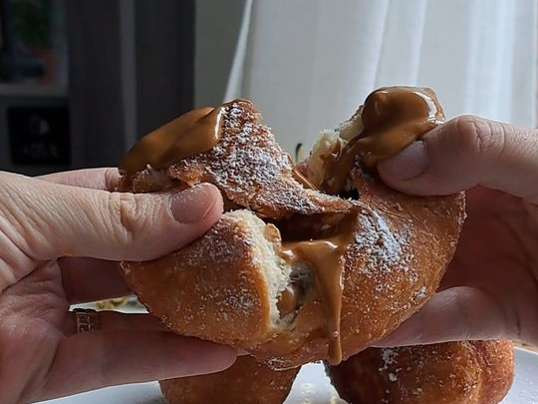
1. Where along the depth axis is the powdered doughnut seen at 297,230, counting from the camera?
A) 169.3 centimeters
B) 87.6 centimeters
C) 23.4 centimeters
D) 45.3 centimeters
D
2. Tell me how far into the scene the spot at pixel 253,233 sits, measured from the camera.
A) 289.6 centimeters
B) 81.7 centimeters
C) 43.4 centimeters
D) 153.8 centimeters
C
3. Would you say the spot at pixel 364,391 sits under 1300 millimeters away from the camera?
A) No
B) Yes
B
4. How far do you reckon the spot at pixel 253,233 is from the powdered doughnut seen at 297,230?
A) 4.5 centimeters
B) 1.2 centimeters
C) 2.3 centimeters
C
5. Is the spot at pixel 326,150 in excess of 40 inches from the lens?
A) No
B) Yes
A
